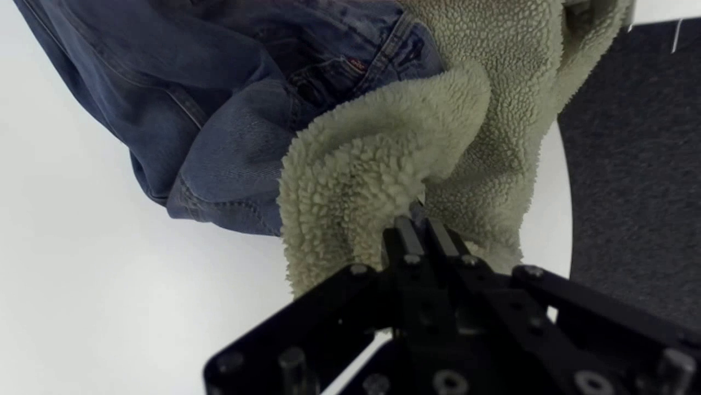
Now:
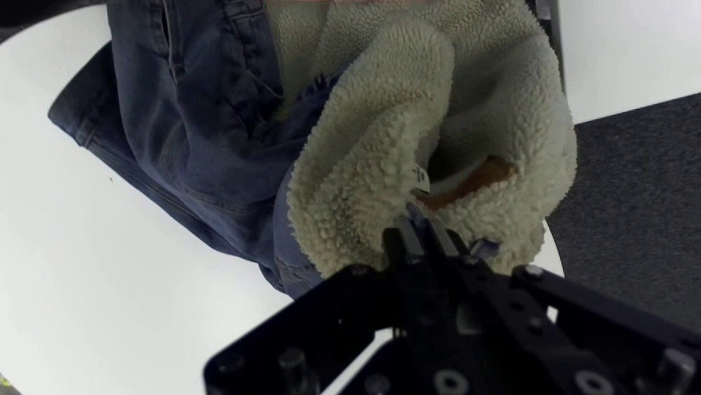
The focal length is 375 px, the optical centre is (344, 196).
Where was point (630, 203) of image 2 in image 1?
[606, 235]
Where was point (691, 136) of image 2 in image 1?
[677, 174]
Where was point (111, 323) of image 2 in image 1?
out of view
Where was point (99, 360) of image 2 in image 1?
out of view
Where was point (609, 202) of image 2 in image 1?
[586, 230]
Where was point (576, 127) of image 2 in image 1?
[568, 143]
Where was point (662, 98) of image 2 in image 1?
out of view
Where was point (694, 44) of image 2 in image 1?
out of view
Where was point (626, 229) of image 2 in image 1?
[597, 262]
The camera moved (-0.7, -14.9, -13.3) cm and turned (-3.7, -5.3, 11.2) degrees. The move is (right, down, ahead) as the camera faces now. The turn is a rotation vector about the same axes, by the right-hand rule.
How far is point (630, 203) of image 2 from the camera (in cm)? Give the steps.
In image 1: (606, 235)
Lens distortion: small
With the camera's turn undone = (606, 235) rotated by (3.7, 5.3, -11.2) degrees = (662, 154)
Parallax in y = 154 − 203 = -49 px
Pixels from centre = 154 − 196 = -42 px
Depth = (focal length × move down − pixels from centre × move ahead) ÷ parallax = (375 × (-14.9) − (-42) × (-13.3)) ÷ (-49) = (-5587.5 − 558.6) ÷ (-49) = -6146.1 ÷ (-49) = 125.4 cm
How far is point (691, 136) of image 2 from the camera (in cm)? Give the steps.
In image 1: (677, 174)
Lens distortion: small
With the camera's turn undone = (677, 174) rotated by (3.7, 5.3, -11.2) degrees = (735, 71)
Parallax in y = 71 − 136 = -65 px
Pixels from centre = 71 − 196 = -125 px
Depth = (focal length × move down − pixels from centre × move ahead) ÷ parallax = (375 × (-14.9) − (-125) × (-13.3)) ÷ (-65) = (-5587.5 − 1662.5) ÷ (-65) = -7250 ÷ (-65) = 111.5 cm
